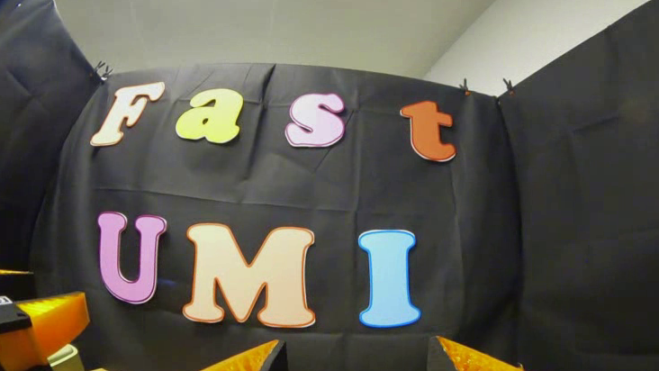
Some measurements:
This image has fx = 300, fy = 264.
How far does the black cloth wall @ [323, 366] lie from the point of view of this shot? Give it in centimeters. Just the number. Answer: 62.5
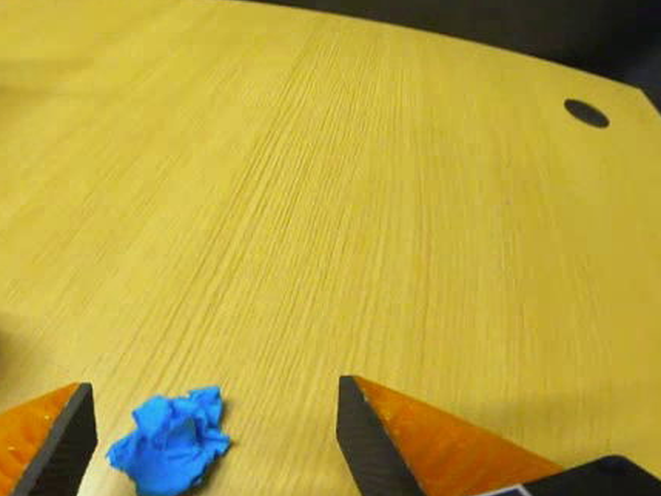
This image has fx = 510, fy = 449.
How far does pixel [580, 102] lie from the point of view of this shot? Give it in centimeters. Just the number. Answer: 54.2
